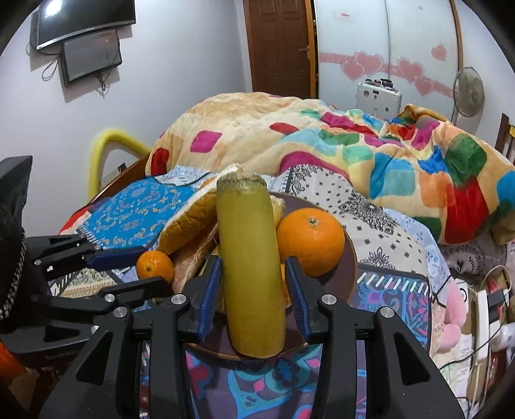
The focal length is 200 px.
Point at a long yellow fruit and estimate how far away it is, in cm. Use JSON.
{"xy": [249, 252], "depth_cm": 10.7}
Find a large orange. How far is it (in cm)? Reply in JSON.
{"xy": [310, 234], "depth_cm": 15.0}
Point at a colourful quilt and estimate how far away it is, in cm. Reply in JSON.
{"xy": [419, 166], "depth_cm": 36.1}
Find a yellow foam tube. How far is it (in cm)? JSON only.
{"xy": [115, 136], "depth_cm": 98.2}
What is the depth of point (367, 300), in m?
0.145
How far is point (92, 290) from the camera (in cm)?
16.9
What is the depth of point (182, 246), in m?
0.156
